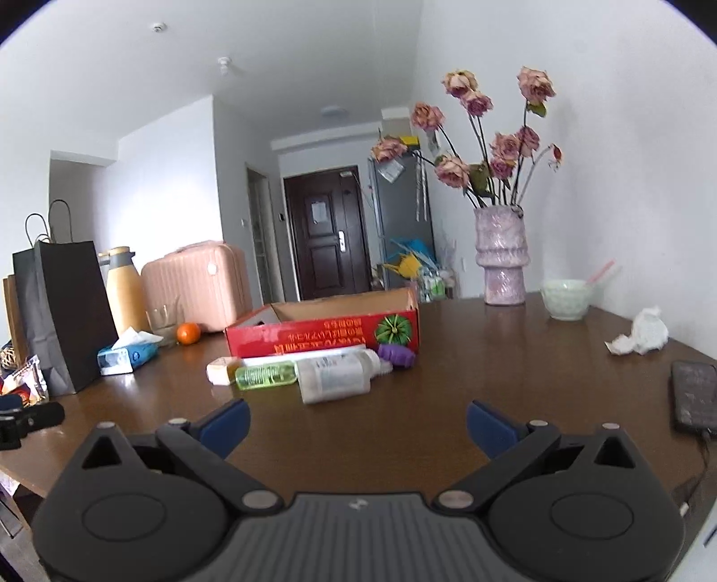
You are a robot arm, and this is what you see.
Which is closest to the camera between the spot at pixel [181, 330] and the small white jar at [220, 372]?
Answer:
The small white jar at [220, 372]
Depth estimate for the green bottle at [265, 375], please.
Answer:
44.7 centimetres
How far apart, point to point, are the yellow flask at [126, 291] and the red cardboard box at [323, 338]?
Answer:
71.8 centimetres
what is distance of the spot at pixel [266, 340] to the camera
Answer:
53.5 centimetres
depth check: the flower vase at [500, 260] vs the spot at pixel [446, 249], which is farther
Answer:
The spot at pixel [446, 249]
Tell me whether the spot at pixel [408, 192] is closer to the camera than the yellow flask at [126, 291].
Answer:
No
